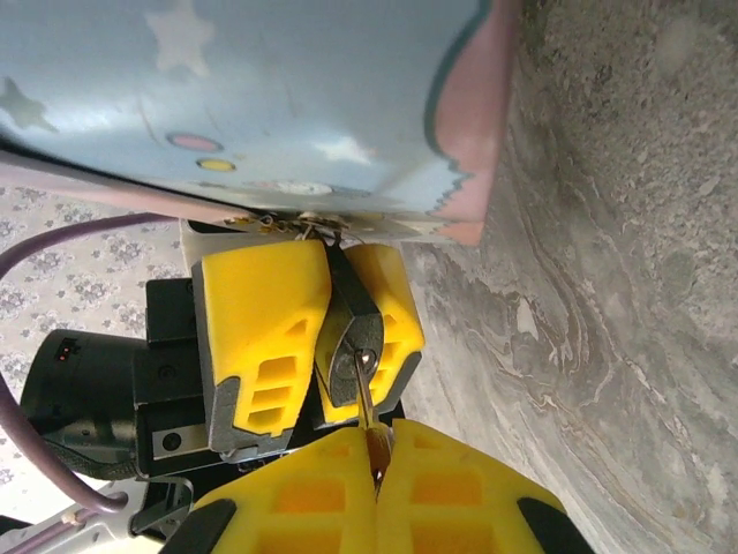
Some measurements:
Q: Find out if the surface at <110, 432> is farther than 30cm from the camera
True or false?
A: False
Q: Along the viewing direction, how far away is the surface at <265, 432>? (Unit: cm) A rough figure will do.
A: About 13cm
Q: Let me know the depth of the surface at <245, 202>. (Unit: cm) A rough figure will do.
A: About 9cm
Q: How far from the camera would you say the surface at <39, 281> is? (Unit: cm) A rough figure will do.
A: About 73cm
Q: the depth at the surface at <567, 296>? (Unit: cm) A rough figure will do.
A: About 17cm
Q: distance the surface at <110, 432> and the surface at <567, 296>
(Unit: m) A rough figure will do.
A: About 0.21m
